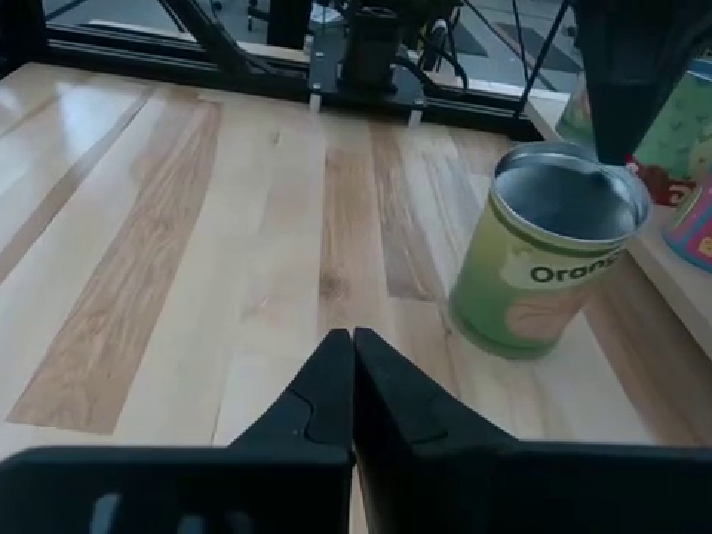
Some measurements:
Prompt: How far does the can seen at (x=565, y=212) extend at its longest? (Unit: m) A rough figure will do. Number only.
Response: 0.11

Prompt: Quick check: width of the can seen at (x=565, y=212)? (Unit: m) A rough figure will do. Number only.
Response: 0.06

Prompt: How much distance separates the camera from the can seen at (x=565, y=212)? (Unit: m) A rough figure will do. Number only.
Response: 0.23

